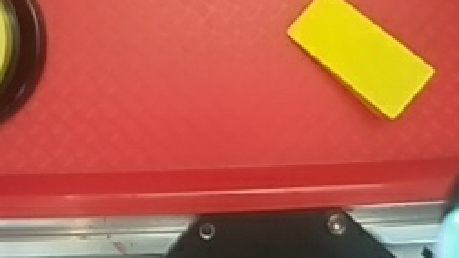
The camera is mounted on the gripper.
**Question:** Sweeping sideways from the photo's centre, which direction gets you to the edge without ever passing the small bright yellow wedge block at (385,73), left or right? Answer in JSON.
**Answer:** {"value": "left"}

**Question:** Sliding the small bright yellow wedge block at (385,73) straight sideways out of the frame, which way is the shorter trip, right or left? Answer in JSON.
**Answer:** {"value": "right"}

